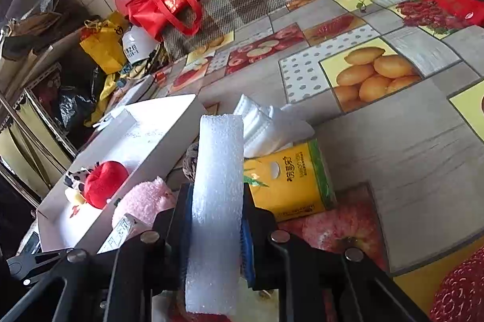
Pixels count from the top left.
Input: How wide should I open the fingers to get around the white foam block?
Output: 0.018 m.
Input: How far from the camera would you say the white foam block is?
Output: 0.085 m.
